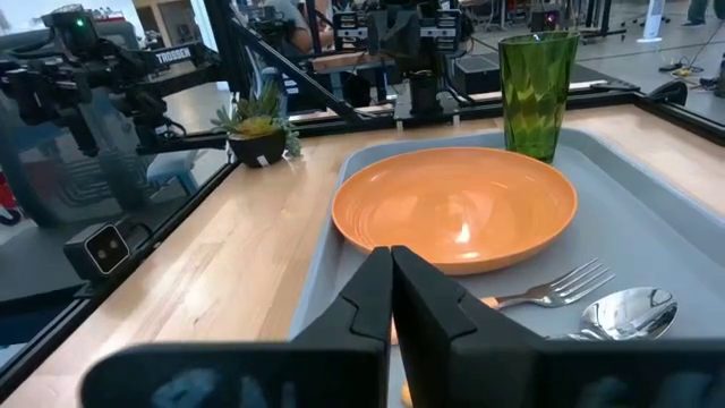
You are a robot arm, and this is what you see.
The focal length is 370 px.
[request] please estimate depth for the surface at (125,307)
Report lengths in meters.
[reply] Approximately 0.353 m
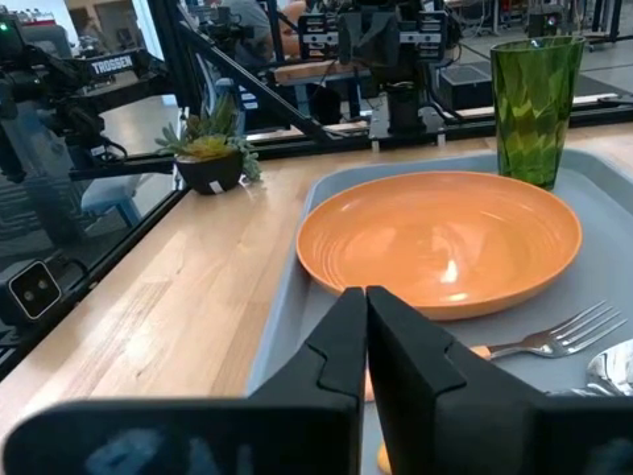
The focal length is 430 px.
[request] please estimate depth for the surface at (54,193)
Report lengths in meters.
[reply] Approximately 1.023 m
